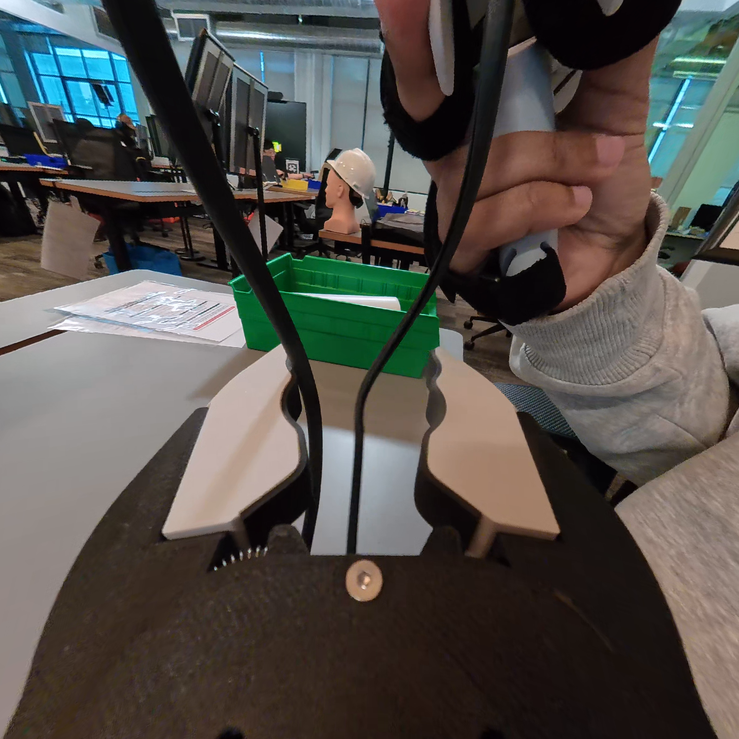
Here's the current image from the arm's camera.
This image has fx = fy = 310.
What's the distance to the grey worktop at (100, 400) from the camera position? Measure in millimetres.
341 millimetres.

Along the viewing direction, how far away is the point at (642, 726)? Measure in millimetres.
37 millimetres.

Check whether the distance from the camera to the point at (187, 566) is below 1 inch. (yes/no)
No.

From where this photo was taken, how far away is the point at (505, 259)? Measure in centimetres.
12.6 centimetres.

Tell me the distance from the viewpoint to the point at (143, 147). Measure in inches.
147.9 inches.

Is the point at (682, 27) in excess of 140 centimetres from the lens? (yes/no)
Yes.

